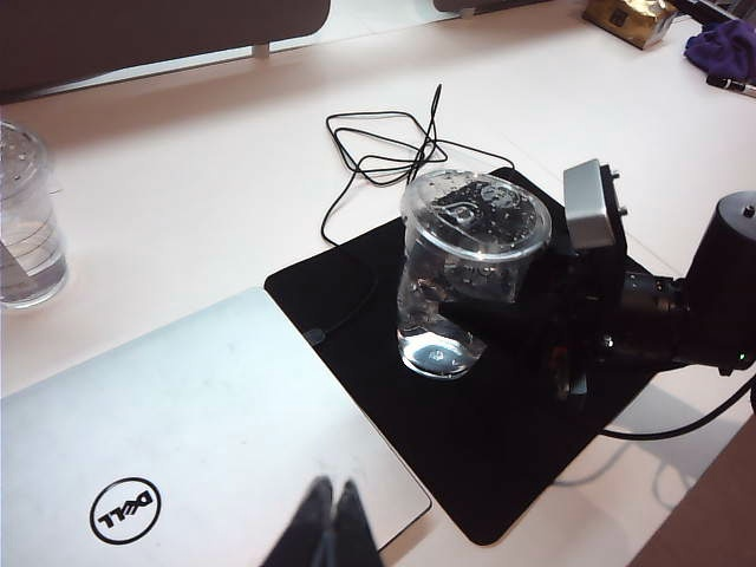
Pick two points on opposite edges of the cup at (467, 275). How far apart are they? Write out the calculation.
Real size ≈ 7.9 cm
Edge pixels: (403, 272), (522, 278)
Apparent size = sqrt((522 - 403)^2 + (278 - 272)^2) = 119 px
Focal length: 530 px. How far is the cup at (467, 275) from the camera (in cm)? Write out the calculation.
Depth = focal length * real size / apparent size = 530 * 7.9 / 119 = 35.2 cm
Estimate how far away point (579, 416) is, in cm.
46.1
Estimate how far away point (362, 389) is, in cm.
43.7
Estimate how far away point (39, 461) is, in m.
0.345
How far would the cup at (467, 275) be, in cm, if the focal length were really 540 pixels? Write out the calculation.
Depth = focal length * real size / apparent size = 540 * 7.9 / 119 = 35.8 cm
